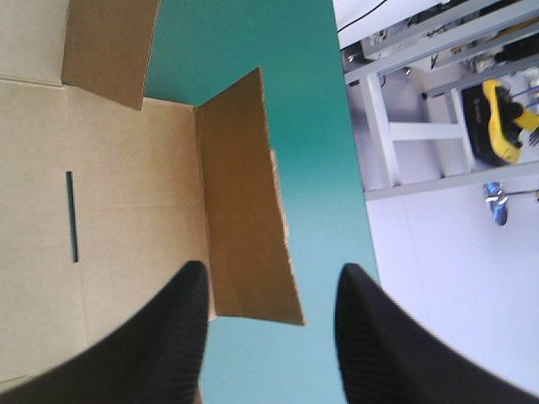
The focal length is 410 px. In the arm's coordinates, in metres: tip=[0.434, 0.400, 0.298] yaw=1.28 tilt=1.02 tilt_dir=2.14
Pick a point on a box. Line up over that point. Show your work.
Box: pixel (119, 194)
Where the gripper would land: (29, 306)
Offset right in the picture ≈ 0.040 m
Offset up in the picture ≈ 0.078 m
Picture right, in the arm's axes = (cos(yaw), sin(yaw)) = (cos(1.28), sin(1.28)) = (0.287, 0.958)
Picture up, in the arm's axes = (-sin(yaw), cos(yaw)) = (-0.958, 0.287)
Move = offset right · picture right + offset up · picture up = 0.040 · (0.287, 0.958) + 0.078 · (-0.958, 0.287) = (-0.063, 0.061) m
Goal = tip + move = (0.434, 0.400) + (-0.063, 0.061) = (0.371, 0.461) m
Length of the move = √((-0.063)² + 0.061²) = 0.088 m
Lined up already (within 0.02 m)? 0.088 ≥ 0.02, so no
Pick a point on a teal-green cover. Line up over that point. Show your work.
Teal-green cover: pixel (210, 42)
Where the gripper would land: (29, 306)
Offset right in the picture ≈ 0.102 m
Offset up in the picture ≈ 0.237 m
Picture right, in the arm's axes = (cos(yaw), sin(yaw)) = (cos(1.28), sin(1.28)) = (0.287, 0.958)
Picture up, in the arm's axes = (-sin(yaw), cos(yaw)) = (-0.958, 0.287)
Move = offset right · picture right + offset up · picture up = 0.102 · (0.287, 0.958) + 0.237 · (-0.958, 0.287) = (-0.198, 0.166) m
Goal = tip + move = (0.434, 0.400) + (-0.198, 0.166) = (0.236, 0.566) m
Length of the move = √((-0.198)² + 0.166²) = 0.258 m
Lined up already (within 0.02 m)? 0.258 ≥ 0.02, so no
